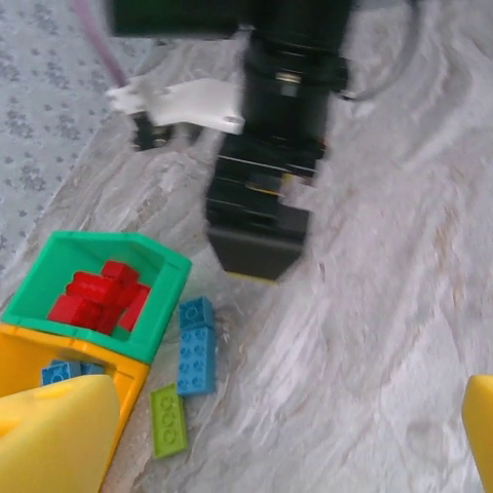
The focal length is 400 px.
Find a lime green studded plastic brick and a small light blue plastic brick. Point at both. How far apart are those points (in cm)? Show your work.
Lime green studded plastic brick: pixel (167, 408), depth ≈ 39.1 cm
Small light blue plastic brick: pixel (197, 364), depth ≈ 39.5 cm
Difference across the image ≈ 5.1 cm
Depth difference = 39.5 − 39.1 = 0.4 cm
Total distance = √(difference across the image² + depth difference²) = √(5.1² + 0.4²) = 5.1 cm
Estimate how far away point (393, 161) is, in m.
0.467
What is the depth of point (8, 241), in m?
0.641
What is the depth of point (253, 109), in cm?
23.0
